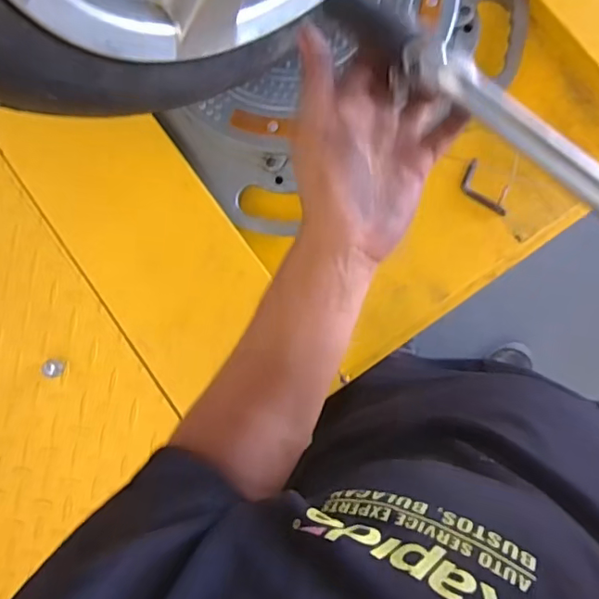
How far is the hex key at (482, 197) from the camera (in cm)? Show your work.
Opposite edges: (463, 175), (506, 212)
Physical size ~ 6.3 cm
Size in the image = sqrt((506 - 463)**2 + (212 - 175)**2) = 57 px
Focal length ~ 530 px
Distance = focal length * physical size / size in the image = 530 * 6.3 / 57 = 58.6 cm
